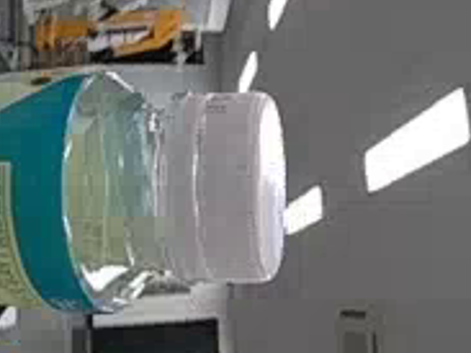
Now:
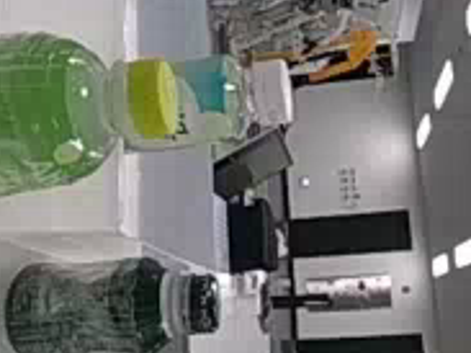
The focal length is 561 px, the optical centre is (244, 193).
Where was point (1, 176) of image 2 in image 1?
out of view
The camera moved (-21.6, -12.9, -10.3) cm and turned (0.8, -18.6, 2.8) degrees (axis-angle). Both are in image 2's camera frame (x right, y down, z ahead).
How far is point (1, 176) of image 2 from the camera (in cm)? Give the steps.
In image 1: out of view, so can't triangulate
Depth by eye: about 20.6 cm
